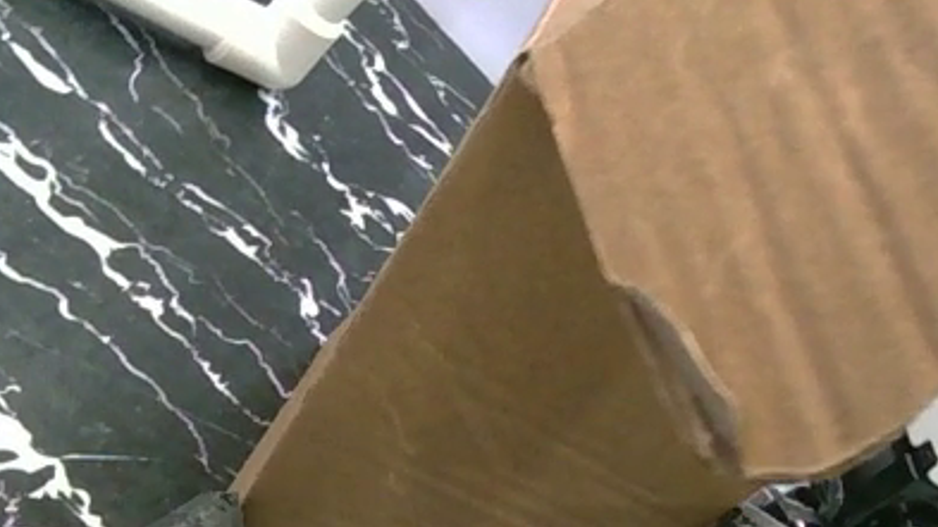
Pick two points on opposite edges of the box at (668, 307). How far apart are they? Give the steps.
True span ≈ 5.2 cm
Edges: (448, 167), (879, 442)
Span in the image = √((879 − 448)² + (442 − 167)²) = 511 px
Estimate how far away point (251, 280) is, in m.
0.43
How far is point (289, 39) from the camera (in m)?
0.48
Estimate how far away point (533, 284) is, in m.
0.12
